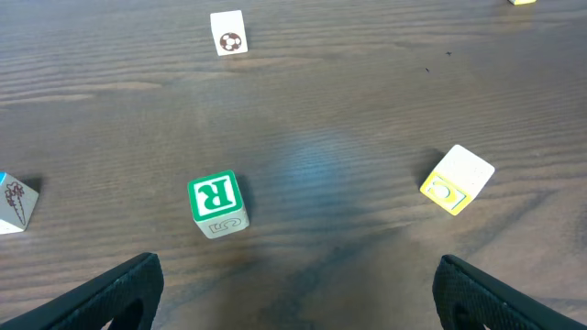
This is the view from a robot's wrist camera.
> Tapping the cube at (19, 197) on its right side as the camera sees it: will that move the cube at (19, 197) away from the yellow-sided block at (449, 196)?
yes
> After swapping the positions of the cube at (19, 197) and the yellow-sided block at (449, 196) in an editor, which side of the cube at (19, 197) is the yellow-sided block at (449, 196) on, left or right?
left
